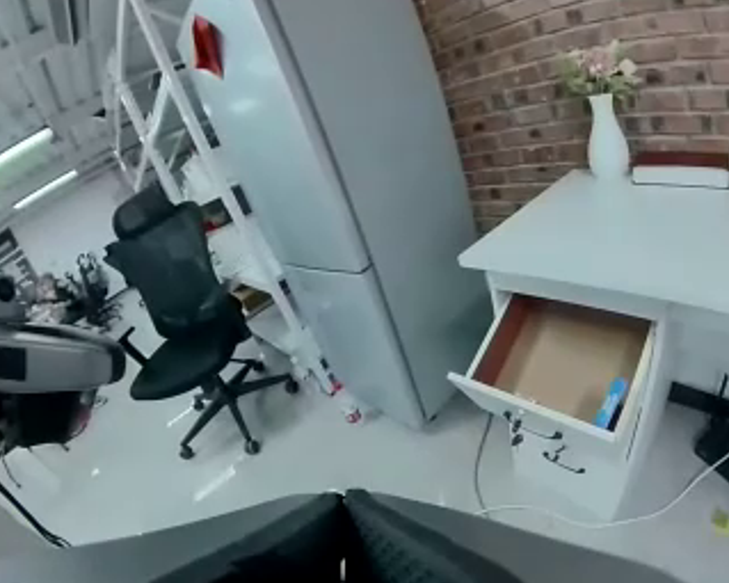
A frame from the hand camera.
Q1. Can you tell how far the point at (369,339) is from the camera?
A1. It's about 117.7 centimetres away.

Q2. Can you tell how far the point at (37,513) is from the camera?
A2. It's about 133.0 centimetres away.

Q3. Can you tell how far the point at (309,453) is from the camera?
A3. It's about 135.4 centimetres away.

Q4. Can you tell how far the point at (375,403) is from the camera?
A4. It's about 143.1 centimetres away.

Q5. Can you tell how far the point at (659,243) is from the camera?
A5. It's about 53.6 centimetres away.

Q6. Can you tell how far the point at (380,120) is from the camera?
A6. It's about 97.4 centimetres away.

